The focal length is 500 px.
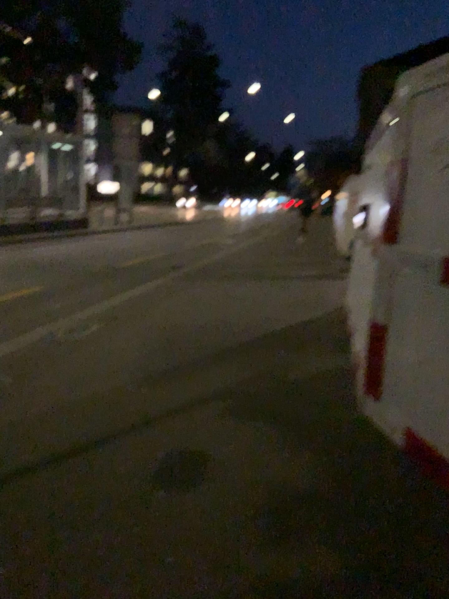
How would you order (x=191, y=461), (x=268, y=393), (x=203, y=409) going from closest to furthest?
(x=191, y=461) < (x=203, y=409) < (x=268, y=393)

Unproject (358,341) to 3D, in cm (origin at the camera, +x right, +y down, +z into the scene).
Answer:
(117, 42, 438)

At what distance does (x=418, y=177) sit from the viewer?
2.85 m

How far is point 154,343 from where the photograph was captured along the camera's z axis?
466cm

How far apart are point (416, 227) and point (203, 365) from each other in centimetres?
204

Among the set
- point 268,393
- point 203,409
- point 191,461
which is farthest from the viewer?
point 268,393

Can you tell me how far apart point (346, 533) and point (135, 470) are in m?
1.03

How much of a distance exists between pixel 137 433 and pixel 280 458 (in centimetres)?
83

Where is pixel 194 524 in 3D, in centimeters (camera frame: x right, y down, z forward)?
(-12, 97, 211)

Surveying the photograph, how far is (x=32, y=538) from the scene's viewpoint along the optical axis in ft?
6.48

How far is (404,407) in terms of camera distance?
290 cm

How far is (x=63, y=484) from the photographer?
2.35 m

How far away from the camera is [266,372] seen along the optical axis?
13.3 feet

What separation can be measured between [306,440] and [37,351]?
254 centimetres

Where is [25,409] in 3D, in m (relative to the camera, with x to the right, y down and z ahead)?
(-1.23, 0.73, 3.13)

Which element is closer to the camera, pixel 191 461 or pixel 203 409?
pixel 191 461

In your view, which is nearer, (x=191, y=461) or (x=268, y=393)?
(x=191, y=461)

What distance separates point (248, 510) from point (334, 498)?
0.42m

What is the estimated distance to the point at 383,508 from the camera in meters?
2.27

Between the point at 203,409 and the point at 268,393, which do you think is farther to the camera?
the point at 268,393

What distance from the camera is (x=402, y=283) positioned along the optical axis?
2.94m

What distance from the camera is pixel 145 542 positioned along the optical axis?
198cm

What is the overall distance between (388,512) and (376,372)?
1183 mm
